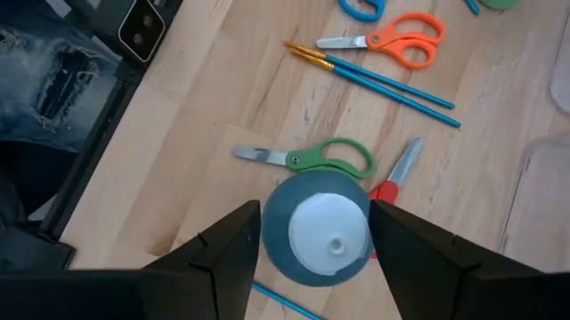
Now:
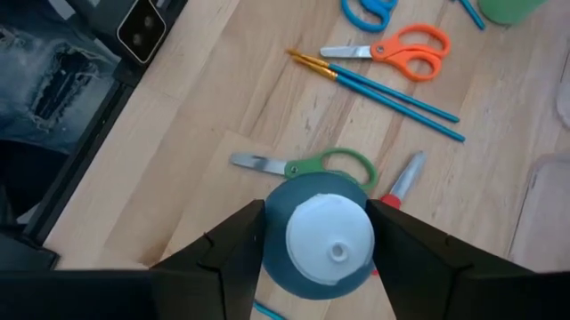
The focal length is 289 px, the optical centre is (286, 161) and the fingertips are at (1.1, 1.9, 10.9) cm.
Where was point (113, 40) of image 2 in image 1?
[115, 40]
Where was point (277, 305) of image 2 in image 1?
[282, 288]
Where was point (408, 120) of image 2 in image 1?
[404, 108]
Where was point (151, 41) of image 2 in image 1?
[151, 39]
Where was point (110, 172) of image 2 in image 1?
[119, 169]
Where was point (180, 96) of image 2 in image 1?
[182, 92]
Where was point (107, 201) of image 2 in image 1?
[117, 196]
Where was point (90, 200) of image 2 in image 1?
[101, 196]
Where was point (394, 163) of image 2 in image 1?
[392, 149]
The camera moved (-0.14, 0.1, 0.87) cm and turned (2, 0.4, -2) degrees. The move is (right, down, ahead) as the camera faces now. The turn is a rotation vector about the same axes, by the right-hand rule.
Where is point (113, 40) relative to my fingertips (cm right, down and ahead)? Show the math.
Match in image 1: (115, 40)
Lens distortion: small
Without the rotation = (115, 40) rotated by (-2, -0.4, 2) degrees = (119, 45)
Disparity in x = 119 - 113 = 6 px, too small to triangulate
Depth by eye ≈ 21.5 cm
Right of the camera ≈ -13.0 cm
Down from the camera ≈ -9.1 cm
Offset = (right, down, depth) - fingertips = (-13.0, -9.1, 21.5) - (1.1, 1.9, 10.9) = (-14.1, -11.0, 10.6) cm
Would closing now pinch that exact spot? no
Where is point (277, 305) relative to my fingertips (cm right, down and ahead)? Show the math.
Match in image 1: (282, 288)
Lens distortion: small
Without the rotation = (282, 288) rotated by (-2, -0.4, 2) degrees = (275, 300)
Disparity in y = 300 - 305 = -5 px, too small to triangulate
Depth by eye ≈ 22.9 cm
Right of the camera = (x - centre x) * depth / focal length = (277 - 286) * 22.9 / 289 = -0.7 cm
Down from the camera = (y - centre y) * depth / focal length = (305 - 161) * 22.9 / 289 = 11.4 cm
Offset = (right, down, depth) - fingertips = (-0.7, 11.4, 22.9) - (1.1, 1.9, 10.9) = (-1.8, 9.5, 12.0) cm
Would closing now pinch that exact spot? no
